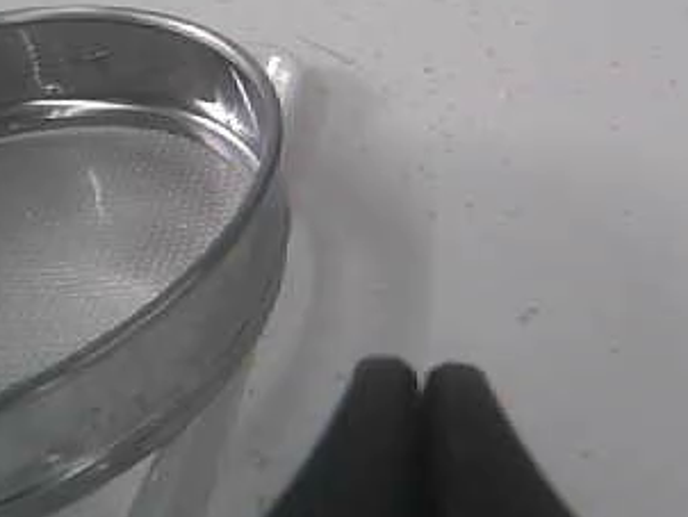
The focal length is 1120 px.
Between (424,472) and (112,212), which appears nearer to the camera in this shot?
(424,472)

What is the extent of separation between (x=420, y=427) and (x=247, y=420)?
0.253 metres

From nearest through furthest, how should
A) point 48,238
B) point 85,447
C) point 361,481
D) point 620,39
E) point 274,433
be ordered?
point 361,481
point 85,447
point 274,433
point 48,238
point 620,39

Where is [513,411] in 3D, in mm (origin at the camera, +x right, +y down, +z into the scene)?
(51, 45, 340)

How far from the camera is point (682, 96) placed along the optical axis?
1.459 feet

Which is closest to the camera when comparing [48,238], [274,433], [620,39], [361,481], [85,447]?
[361,481]

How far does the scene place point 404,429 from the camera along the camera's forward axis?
0.331 ft

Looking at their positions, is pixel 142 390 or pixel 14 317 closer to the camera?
pixel 142 390

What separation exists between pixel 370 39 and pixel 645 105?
0.131 m

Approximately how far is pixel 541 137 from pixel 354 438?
0.352m

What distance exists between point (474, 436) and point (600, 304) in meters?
0.277

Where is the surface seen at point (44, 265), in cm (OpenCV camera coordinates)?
(-10.0, 0.2, 38.9)

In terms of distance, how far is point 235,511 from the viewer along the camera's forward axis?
32.8 centimetres

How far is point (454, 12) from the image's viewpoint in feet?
1.682

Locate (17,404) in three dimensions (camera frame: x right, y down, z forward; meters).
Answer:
(-0.079, 0.035, 0.287)

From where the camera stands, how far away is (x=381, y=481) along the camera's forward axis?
0.303 feet

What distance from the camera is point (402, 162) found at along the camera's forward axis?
434mm

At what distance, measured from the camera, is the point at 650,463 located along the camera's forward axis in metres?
0.321

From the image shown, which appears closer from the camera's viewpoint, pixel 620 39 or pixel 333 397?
pixel 333 397

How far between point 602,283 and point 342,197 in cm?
10.5

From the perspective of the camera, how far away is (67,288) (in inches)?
14.98

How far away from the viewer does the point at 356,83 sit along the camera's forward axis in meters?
0.478

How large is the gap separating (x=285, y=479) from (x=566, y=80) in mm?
218
